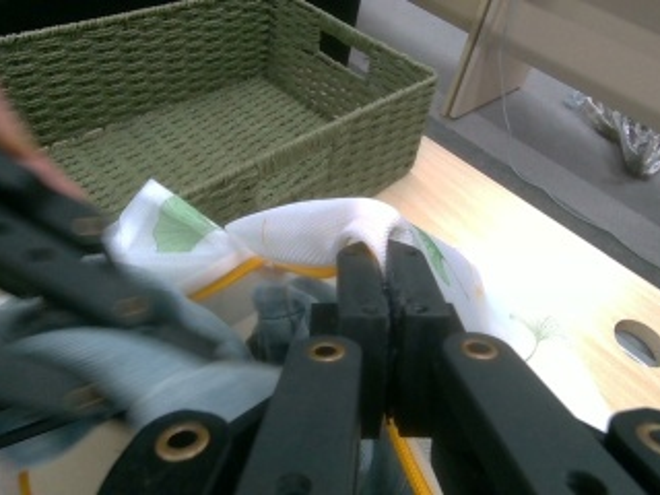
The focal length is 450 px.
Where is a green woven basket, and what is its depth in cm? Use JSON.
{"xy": [209, 114], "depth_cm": 53.8}
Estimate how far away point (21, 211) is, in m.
0.113
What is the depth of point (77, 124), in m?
0.467
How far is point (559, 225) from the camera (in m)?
0.499
